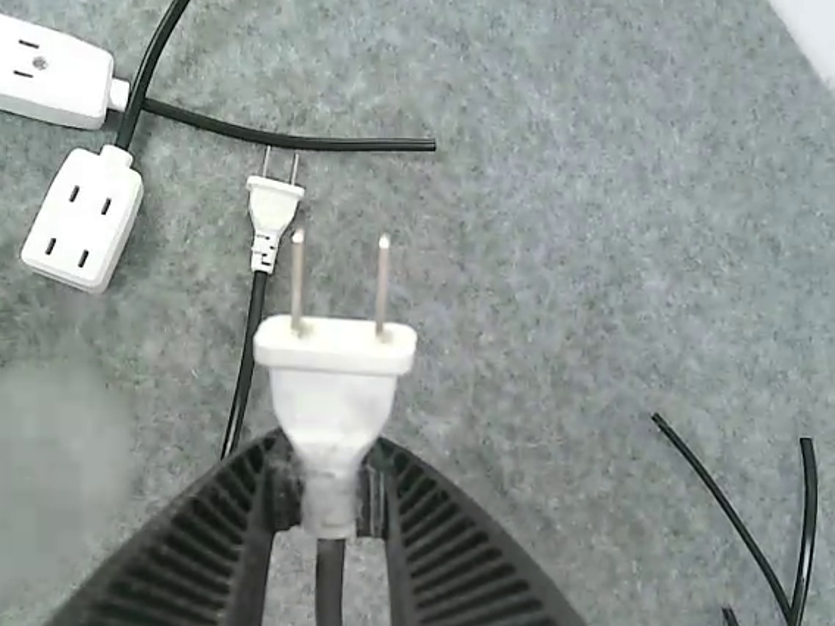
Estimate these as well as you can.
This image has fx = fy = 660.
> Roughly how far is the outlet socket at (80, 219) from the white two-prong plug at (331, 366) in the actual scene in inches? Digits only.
6.9
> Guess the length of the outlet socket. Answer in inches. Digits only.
2.2
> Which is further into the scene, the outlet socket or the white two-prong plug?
outlet socket
